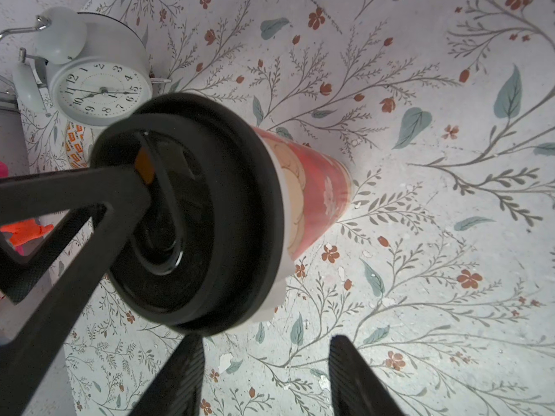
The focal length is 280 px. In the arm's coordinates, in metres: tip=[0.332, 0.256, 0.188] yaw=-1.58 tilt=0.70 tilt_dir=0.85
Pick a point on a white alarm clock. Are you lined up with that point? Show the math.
White alarm clock: at (101, 91)
Going straight down, the gripper lands at: (375, 250)
Gap right in the picture ≈ -0.283 m
Gap up in the picture ≈ 0.149 m
Picture right, in the arm's axes = (cos(yaw), sin(yaw)) = (cos(-1.58), sin(-1.58)) = (-0.009, -1.000)
Picture up, in the arm's axes = (-sin(yaw), cos(yaw)) = (1.000, -0.009)
Move = gap right × picture right + gap up × picture up = -0.283 × (-0.009, -1.000) + 0.149 × (1.000, -0.009) = (0.152, 0.282) m
Target = tip + move = (0.332, 0.256) + (0.152, 0.282) = (0.484, 0.538) m
Distance to move = √(0.152² + 0.282²) = 0.320 m
Lined up (within 0.02 m)? 0.320 ≥ 0.02, so no
